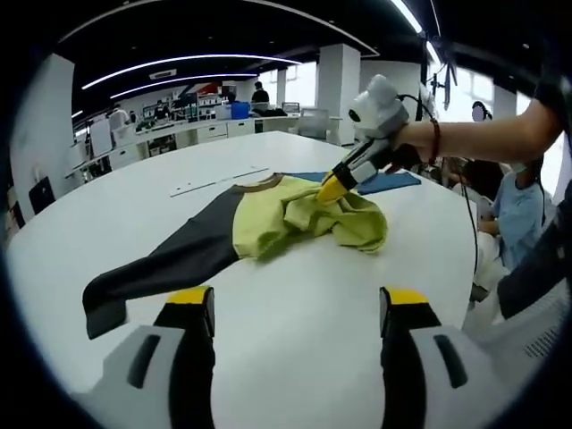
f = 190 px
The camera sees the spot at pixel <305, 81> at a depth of 5.112 m.
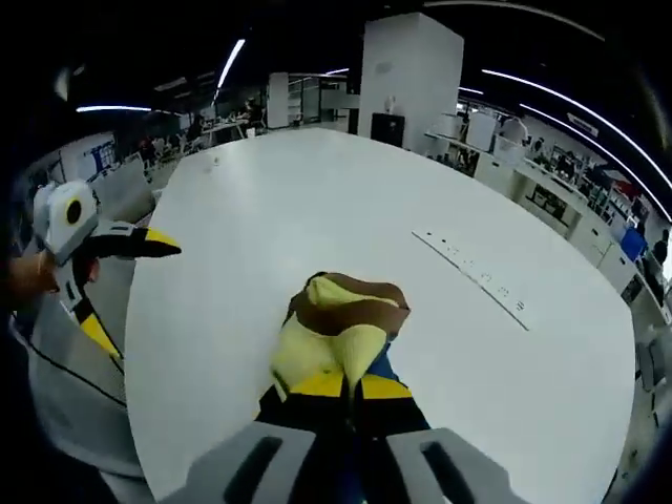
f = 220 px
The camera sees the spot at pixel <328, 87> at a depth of 4.731 m.
